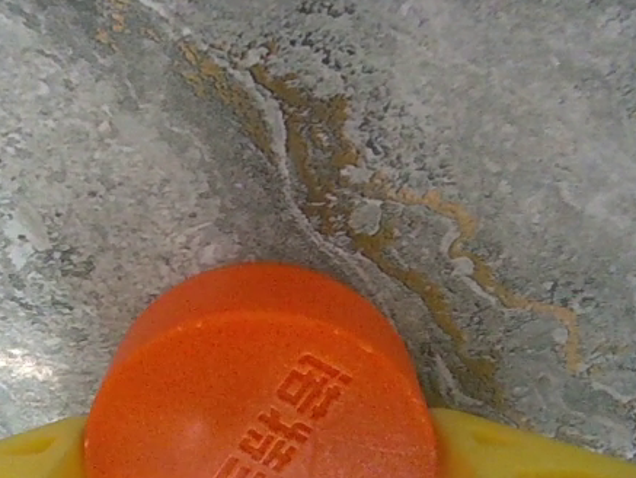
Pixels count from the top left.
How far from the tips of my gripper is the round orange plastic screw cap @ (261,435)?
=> 0.016m
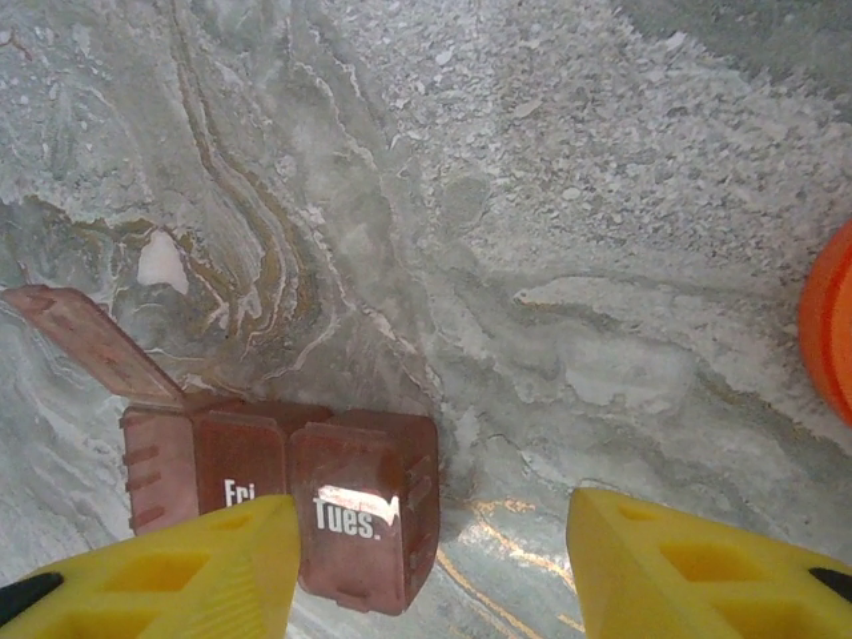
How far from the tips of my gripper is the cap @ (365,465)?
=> 0.020m
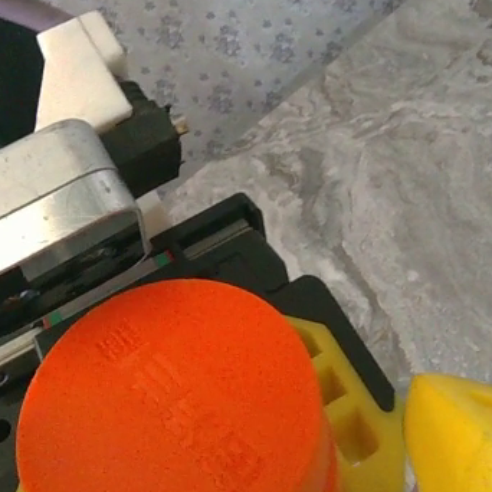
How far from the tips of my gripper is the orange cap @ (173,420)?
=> 0.010m
